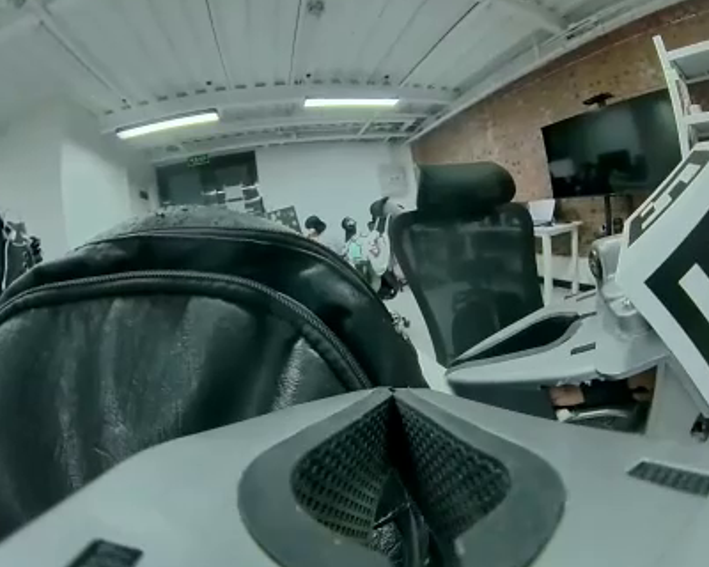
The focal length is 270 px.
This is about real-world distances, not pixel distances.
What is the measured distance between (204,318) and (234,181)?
15.380 feet

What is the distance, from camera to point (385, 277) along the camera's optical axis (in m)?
2.12

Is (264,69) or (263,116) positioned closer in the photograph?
(264,69)

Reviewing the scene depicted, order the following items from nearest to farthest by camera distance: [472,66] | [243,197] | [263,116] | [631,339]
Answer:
[631,339] → [472,66] → [263,116] → [243,197]

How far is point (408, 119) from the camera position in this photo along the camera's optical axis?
155.22 inches

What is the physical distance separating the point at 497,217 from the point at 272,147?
14.064ft

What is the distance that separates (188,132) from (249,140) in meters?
0.92

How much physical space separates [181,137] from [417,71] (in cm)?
345.3

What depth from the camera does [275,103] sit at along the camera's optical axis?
288.8 cm

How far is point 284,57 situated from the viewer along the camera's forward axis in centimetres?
220.7

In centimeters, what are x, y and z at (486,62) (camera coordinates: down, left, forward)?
(-272.9, -157.5, 243.0)

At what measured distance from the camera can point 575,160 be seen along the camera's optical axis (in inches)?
66.51

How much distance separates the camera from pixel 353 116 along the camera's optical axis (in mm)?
3691

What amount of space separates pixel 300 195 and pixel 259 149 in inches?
40.58

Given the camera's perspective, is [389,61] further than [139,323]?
Yes

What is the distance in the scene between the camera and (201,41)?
1.68 m

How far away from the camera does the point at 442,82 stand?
9.933 feet

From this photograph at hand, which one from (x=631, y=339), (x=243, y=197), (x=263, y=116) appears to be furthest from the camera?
(x=243, y=197)

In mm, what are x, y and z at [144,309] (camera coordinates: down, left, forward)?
(13, 99, 112)

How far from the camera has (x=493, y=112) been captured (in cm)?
277.7

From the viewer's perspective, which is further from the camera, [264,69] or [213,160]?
[213,160]

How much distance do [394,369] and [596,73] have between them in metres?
3.14

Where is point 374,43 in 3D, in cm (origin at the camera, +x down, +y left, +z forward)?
(-244.1, -14.4, 212.4)
